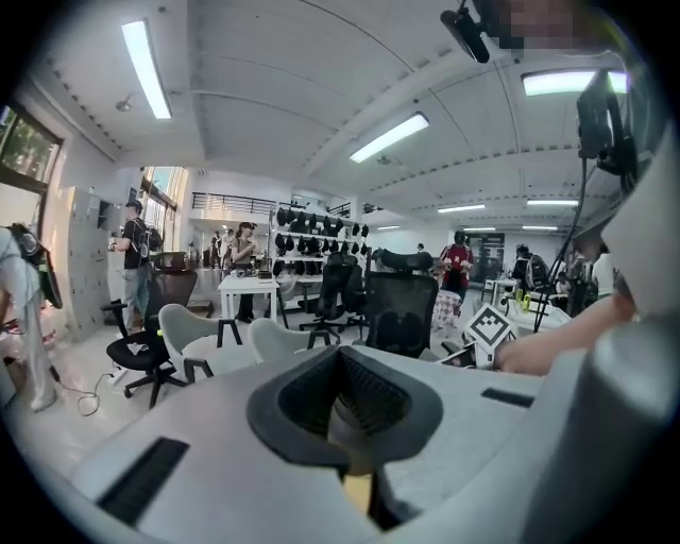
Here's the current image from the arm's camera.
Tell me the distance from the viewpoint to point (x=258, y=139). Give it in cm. 201.6
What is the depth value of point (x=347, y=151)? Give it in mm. 2386
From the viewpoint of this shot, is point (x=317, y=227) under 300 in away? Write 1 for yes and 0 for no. 1
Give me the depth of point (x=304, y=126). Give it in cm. 182.9
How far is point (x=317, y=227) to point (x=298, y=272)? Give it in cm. 97.1
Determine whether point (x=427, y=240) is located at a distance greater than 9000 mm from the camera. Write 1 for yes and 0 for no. 0
